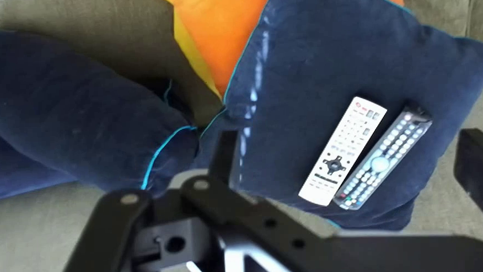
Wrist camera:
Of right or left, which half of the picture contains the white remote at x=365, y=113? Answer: right
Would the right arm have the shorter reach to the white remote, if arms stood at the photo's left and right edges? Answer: yes
